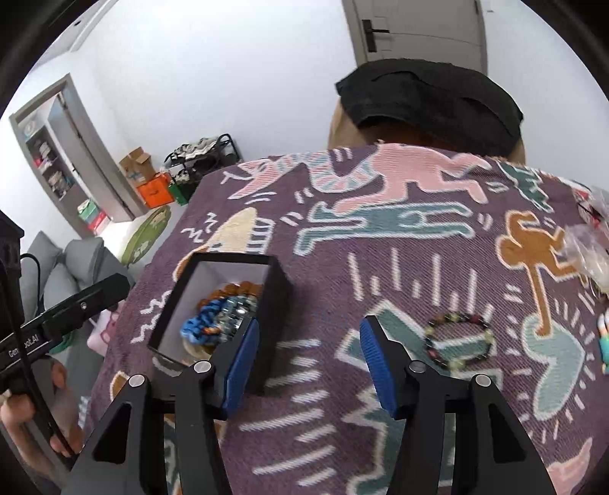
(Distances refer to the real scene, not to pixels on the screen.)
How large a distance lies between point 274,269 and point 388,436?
0.560ft

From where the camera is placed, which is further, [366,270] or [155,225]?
[155,225]

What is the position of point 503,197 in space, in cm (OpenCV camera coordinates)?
(29.8, -9.9, 25.6)

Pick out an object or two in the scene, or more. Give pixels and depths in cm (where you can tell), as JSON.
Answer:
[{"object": "patterned purple blanket", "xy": [381, 267], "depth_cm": 23.9}, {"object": "dark beaded bracelet", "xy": [459, 340]}]

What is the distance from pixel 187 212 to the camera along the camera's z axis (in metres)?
0.40

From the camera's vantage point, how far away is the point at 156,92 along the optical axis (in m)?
1.25

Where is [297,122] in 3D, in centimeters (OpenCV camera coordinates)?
(-7.9, -99.1, 145.4)

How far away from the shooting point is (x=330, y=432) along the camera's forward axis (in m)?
0.15

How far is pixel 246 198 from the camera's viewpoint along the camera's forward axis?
1.261 ft

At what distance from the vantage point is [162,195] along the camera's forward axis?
2.06 metres

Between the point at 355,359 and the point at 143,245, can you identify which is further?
the point at 143,245

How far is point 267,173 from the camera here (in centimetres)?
40.5

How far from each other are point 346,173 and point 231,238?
0.21 meters

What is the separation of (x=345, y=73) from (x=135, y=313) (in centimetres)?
159.0

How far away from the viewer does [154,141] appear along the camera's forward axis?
166.2cm

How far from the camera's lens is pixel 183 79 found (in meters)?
1.18

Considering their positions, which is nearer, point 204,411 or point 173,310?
point 204,411

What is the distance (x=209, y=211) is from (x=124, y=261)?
2089mm
